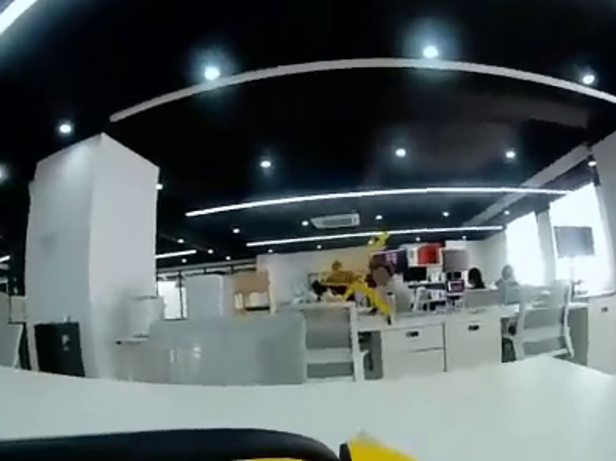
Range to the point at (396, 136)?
153.0 in
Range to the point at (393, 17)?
82.3 in
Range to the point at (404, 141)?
157.3 in
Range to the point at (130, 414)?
18.7 in
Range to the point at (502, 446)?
10.6 in
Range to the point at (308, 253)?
211.5 in
